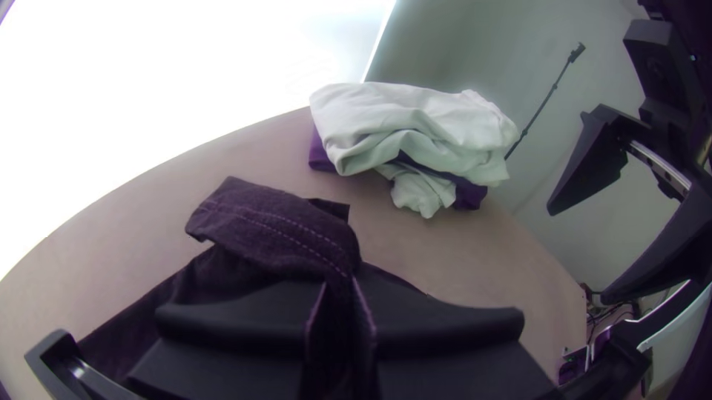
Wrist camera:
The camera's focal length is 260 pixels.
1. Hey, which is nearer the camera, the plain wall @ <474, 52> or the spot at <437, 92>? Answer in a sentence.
Between the spot at <437, 92> and the plain wall @ <474, 52>, the nearer to the camera turns out to be the spot at <437, 92>.
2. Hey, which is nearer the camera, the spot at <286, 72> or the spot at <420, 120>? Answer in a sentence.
Between the spot at <420, 120> and the spot at <286, 72>, the nearer to the camera turns out to be the spot at <420, 120>.
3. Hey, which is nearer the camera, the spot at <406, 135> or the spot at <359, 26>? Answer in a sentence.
Between the spot at <359, 26> and the spot at <406, 135>, the nearer to the camera turns out to be the spot at <406, 135>.
